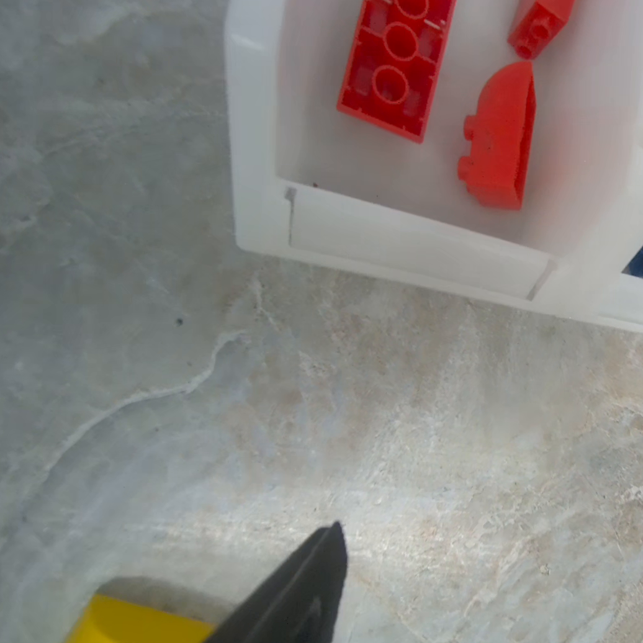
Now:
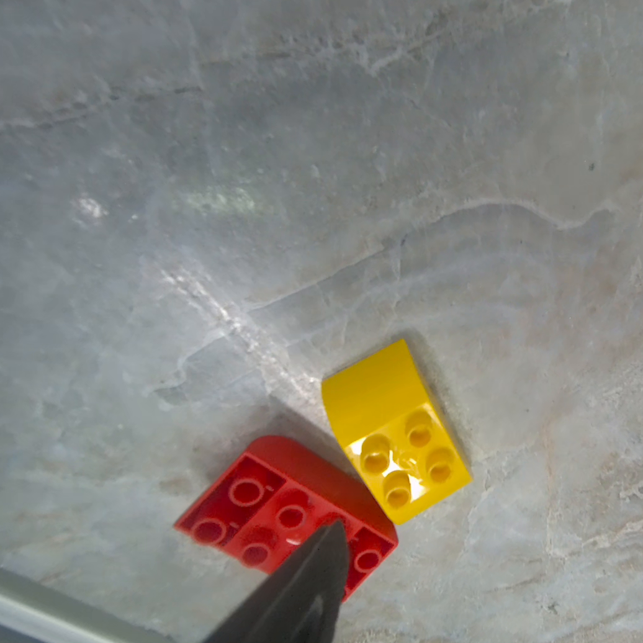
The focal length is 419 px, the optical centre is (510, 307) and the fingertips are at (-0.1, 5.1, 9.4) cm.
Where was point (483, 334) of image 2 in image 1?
[184, 527]
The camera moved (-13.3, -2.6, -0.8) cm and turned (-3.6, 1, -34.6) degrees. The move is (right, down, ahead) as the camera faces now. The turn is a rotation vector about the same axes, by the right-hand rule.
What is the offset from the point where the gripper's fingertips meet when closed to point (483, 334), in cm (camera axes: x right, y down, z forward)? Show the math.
Same point in image 1: (184, 527)
Lens distortion: small
Corrected for the turn = (184, 527) rotated by (3.6, -1, 34.6) degrees = (117, 276)
Parallax in x = 117 - 483 = -366 px
Pixels from centre = 117 - 510 = -393 px
Depth = (focal length × move right - pixels from centre × move ahead) / parallax = (419 × (-13.3) - (-393) × (-0.8)) / (-366) = (-5572.7 - 314.4) / (-366) = -5887.1 / (-366) = 16.1 cm
Right of the camera = (x - centre x) × depth / focal length = (483 - 510) × 16.1 / 419 = -1.0 cm
Down from the camera = (y - centre y) × depth / focal length = (334 - 307) × 16.1 / 419 = 1.0 cm
Offset = (right, down, depth) - fingertips = (-1.0, 1.0, 16.1) - (-0.1, 5.1, 9.4) = (-0.9, -4.1, 6.7) cm
Between the fingers? no
